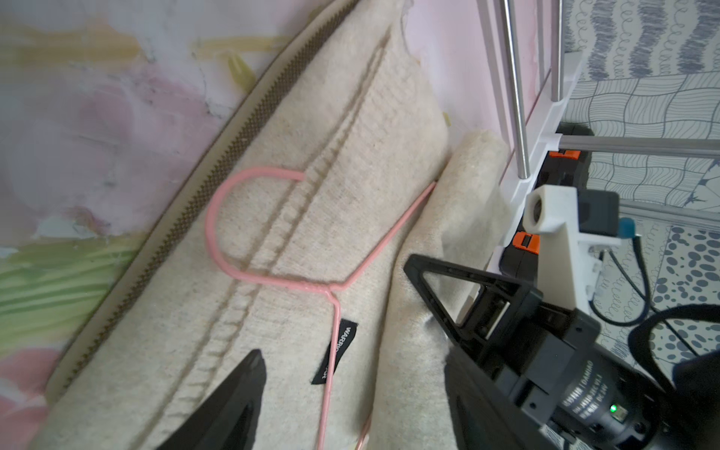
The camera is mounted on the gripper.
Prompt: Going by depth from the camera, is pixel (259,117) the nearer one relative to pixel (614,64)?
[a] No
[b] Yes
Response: b

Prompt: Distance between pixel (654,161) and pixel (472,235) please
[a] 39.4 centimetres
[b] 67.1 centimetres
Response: b

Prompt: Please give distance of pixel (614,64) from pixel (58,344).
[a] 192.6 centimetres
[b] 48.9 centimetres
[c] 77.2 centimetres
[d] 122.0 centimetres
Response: c

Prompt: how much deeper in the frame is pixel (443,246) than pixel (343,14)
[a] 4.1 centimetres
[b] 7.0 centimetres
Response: b

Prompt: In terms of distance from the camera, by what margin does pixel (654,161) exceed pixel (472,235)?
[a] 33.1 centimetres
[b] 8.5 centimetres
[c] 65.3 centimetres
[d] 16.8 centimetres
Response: a

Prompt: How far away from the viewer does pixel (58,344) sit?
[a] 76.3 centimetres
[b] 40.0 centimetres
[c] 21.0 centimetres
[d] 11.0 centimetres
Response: d

